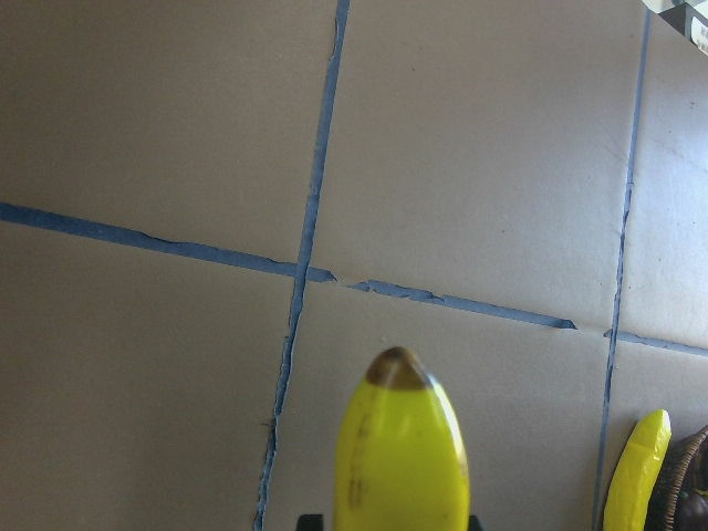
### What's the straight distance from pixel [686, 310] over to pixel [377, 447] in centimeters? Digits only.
68

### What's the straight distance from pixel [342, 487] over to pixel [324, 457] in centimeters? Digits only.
27

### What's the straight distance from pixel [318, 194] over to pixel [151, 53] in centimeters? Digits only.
14

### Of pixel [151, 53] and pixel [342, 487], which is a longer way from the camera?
pixel [151, 53]

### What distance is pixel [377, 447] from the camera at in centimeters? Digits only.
13

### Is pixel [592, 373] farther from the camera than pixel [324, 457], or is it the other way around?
pixel [592, 373]

